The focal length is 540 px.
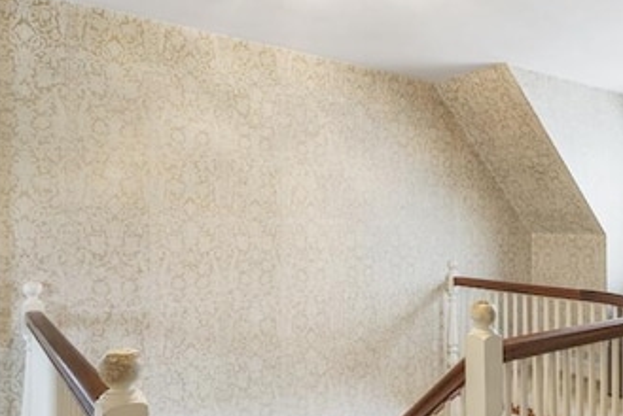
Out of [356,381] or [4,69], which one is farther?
[356,381]

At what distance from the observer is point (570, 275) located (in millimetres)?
4325

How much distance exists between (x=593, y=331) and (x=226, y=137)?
2191mm

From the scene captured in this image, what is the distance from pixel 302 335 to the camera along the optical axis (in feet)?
11.0

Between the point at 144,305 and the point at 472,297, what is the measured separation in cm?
240

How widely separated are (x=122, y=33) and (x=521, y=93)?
2.52 m

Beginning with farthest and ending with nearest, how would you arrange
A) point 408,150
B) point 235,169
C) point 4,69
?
point 408,150 → point 235,169 → point 4,69

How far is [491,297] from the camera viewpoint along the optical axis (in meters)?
3.87

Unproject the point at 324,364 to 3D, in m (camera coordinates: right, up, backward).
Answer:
(0.10, -1.01, -3.45)

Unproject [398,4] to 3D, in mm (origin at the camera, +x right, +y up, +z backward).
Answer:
(446, 1007, -2682)

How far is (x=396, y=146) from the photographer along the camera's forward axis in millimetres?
3878

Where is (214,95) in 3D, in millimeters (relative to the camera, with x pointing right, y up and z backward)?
(-525, 634, -3190)

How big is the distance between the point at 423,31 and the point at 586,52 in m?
1.13

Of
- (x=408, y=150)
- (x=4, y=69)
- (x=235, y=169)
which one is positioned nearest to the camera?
(x=4, y=69)

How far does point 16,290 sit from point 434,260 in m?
2.64

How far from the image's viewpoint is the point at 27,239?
8.76 feet

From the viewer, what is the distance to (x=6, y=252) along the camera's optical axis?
103 inches

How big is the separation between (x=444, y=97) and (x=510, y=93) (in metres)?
0.56

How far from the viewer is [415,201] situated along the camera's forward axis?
3.94 m

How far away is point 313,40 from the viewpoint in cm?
326

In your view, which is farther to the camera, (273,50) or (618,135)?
(618,135)

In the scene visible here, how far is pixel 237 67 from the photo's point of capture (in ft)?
10.7

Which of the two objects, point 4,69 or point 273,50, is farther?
point 273,50
